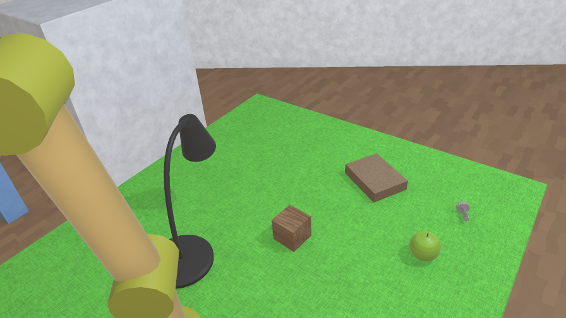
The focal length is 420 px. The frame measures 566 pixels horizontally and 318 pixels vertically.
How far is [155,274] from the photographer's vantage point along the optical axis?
0.58 m

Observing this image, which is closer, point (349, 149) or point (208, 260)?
point (208, 260)

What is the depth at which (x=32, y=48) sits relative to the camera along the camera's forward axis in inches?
16.54

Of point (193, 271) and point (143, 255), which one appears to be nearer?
point (143, 255)

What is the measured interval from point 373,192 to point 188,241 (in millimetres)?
435

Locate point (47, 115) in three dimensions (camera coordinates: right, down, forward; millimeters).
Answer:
(-226, -42, 399)

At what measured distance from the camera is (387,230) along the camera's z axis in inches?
36.17

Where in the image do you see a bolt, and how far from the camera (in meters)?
(463, 209), 0.930 meters

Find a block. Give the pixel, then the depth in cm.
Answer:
(292, 228), 85.9 cm

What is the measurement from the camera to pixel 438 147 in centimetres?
240.1

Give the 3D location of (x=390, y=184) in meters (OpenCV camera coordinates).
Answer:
(0.256, 0.061, 0.994)

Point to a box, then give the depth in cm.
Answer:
(376, 177), 101.7 cm

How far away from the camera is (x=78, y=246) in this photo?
931mm

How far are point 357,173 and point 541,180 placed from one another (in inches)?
62.23

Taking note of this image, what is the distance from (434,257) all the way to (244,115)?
29.58 inches

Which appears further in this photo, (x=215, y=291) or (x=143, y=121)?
(x=143, y=121)

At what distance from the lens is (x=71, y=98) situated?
1.82 metres

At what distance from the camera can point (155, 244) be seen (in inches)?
24.45

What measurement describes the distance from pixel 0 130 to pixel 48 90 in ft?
0.18

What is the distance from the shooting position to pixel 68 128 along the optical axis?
0.45 m
